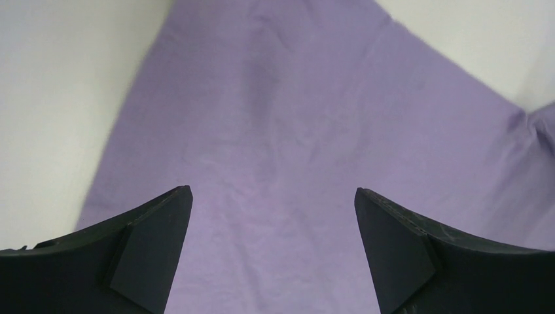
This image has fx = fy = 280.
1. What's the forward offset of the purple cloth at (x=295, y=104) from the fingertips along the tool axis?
0.147 m.
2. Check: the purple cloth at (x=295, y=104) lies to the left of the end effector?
No.
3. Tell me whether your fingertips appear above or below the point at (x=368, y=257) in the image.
Above.
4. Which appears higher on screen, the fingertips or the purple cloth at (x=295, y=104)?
The purple cloth at (x=295, y=104).
